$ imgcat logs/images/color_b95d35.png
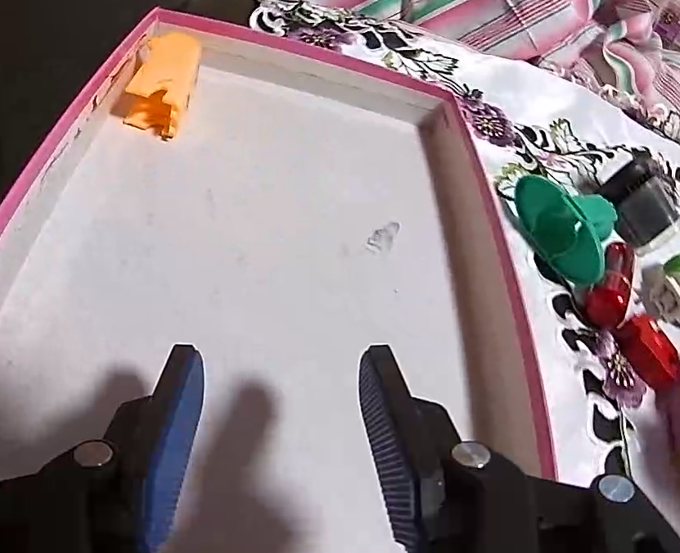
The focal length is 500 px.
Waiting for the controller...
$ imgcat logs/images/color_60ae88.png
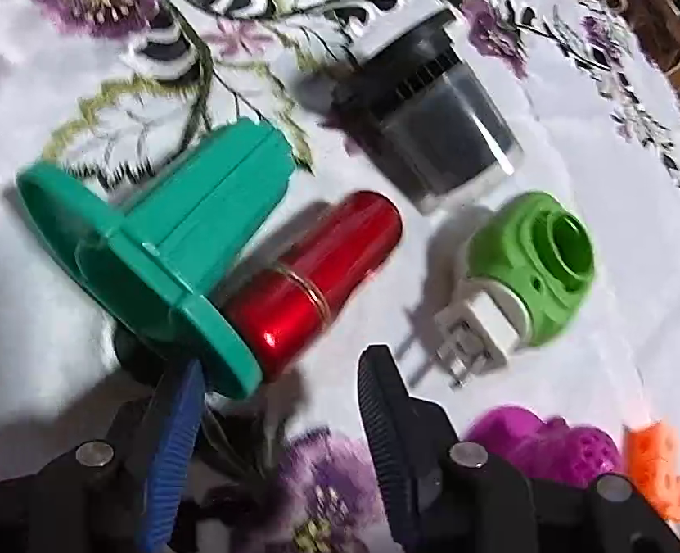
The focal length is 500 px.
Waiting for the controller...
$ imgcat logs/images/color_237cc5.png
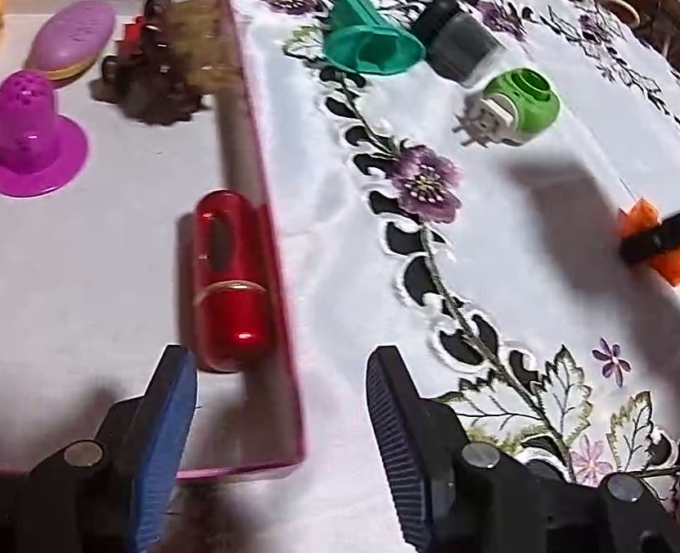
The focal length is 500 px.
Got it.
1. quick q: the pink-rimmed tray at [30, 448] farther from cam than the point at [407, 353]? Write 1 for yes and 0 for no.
0
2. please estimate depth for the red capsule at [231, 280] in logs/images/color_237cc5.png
approx. 17.4 cm
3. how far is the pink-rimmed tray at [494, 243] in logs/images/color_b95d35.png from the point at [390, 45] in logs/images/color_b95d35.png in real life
approx. 24.0 cm
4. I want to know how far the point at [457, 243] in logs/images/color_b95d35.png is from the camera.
approx. 24.3 cm
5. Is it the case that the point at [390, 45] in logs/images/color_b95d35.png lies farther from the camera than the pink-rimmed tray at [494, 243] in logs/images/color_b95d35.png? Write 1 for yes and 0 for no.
1
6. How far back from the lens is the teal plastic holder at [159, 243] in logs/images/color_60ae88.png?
approx. 10.6 cm
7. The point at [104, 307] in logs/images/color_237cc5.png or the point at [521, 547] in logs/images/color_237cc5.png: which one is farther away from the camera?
the point at [104, 307] in logs/images/color_237cc5.png
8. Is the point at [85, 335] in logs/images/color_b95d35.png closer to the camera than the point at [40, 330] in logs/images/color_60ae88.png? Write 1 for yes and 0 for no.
0
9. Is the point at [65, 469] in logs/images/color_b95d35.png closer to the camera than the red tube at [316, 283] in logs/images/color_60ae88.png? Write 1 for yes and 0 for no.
1
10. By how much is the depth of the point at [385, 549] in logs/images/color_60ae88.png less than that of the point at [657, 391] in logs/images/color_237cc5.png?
10.7 cm
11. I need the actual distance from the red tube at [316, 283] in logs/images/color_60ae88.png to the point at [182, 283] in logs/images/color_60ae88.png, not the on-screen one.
approx. 4.0 cm
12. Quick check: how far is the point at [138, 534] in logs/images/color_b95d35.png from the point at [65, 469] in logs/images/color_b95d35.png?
approx. 1.7 cm
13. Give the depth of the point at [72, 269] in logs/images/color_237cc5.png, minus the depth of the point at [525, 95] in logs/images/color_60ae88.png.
-9.1 cm
